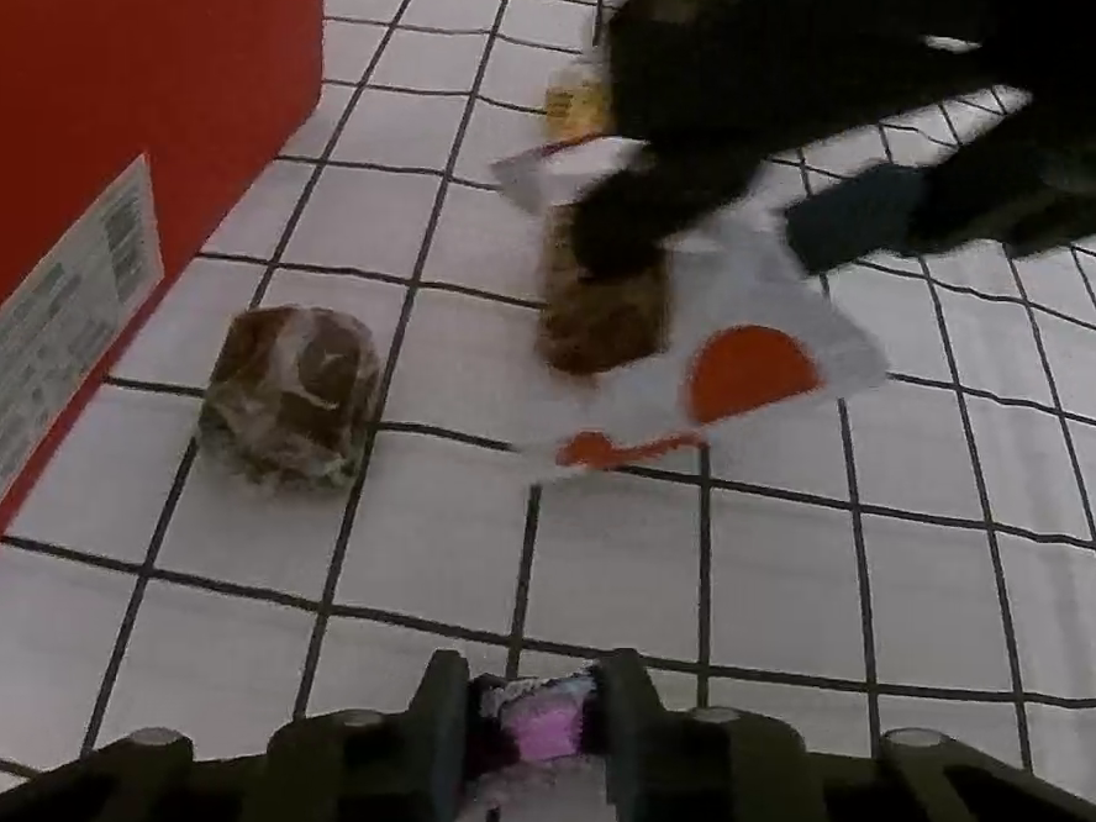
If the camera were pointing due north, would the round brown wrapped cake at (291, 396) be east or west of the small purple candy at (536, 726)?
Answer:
west
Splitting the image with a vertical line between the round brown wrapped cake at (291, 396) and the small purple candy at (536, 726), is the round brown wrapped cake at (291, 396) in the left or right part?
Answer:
left
